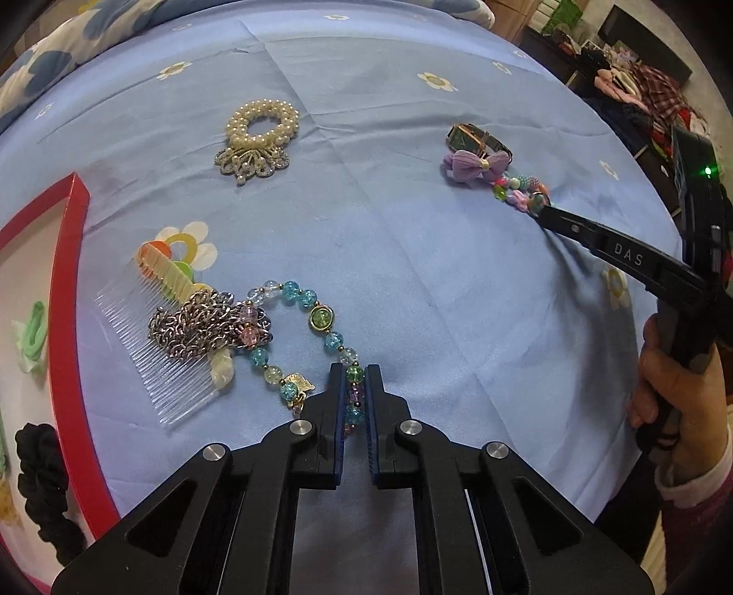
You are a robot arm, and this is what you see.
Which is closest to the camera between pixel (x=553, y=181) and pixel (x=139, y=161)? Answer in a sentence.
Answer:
Between pixel (x=553, y=181) and pixel (x=139, y=161), the one that comes first in depth is pixel (x=139, y=161).
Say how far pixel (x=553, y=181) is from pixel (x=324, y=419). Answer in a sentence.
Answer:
Taking depth into account, pixel (x=553, y=181) and pixel (x=324, y=419) are 30.1 cm apart.
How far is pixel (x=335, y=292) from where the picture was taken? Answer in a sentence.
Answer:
The estimated depth of pixel (x=335, y=292) from the camera is 13.7 cm.
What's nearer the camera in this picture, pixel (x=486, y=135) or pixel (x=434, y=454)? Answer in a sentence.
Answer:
Of pixel (x=486, y=135) and pixel (x=434, y=454), nearest the camera position is pixel (x=434, y=454).
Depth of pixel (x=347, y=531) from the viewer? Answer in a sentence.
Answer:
In this image, the depth of pixel (x=347, y=531) is roughly 9.3 cm.
